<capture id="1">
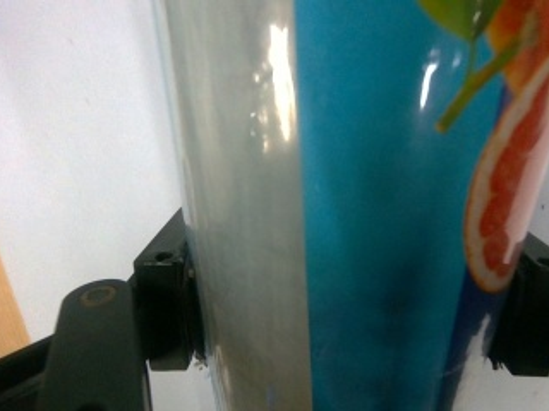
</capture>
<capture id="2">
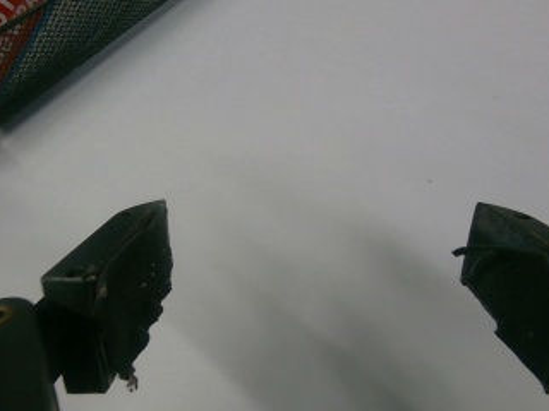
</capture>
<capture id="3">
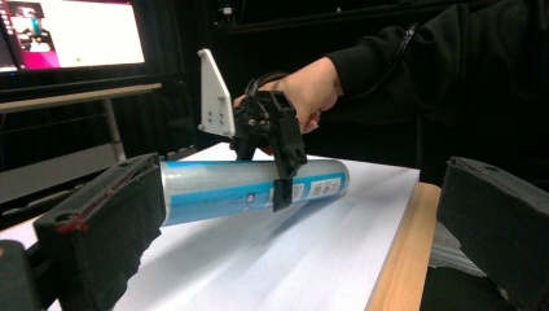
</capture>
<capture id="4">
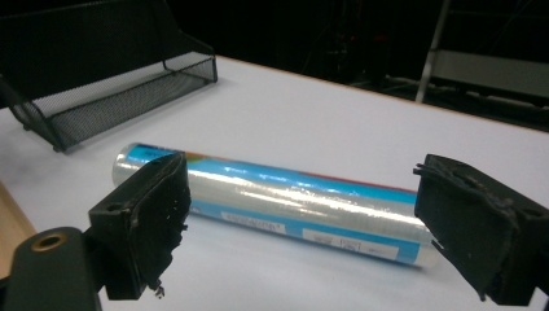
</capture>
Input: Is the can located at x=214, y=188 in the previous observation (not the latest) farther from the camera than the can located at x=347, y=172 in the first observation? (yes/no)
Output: yes
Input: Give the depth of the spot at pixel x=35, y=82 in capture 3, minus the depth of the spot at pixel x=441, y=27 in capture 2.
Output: 1.291 metres
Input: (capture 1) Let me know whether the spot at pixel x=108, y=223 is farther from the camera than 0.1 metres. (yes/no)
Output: yes
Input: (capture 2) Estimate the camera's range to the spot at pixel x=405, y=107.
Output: 0.245 metres
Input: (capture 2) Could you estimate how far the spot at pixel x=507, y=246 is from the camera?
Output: 0.080 metres
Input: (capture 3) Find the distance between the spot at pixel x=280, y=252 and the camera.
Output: 0.341 metres
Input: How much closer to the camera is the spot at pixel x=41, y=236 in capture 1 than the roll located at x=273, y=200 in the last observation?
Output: 0.071 metres
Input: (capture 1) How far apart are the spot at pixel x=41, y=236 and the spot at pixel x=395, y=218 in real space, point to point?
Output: 0.167 metres
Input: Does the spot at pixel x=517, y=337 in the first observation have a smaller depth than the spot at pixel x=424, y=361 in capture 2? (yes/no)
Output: yes
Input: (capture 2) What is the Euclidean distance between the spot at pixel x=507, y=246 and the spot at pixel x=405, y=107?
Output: 0.185 metres
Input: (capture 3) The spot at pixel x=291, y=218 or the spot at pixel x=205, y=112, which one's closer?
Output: the spot at pixel x=205, y=112
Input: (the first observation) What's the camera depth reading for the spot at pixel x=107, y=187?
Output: 0.162 metres
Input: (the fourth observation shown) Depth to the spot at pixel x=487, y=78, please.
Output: 1.545 metres
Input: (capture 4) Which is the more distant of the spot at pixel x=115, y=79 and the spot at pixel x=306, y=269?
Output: the spot at pixel x=115, y=79
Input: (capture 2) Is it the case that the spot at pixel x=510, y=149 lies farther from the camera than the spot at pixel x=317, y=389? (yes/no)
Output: yes
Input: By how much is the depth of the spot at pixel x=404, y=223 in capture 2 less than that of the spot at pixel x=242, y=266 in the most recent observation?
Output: 0.044 metres
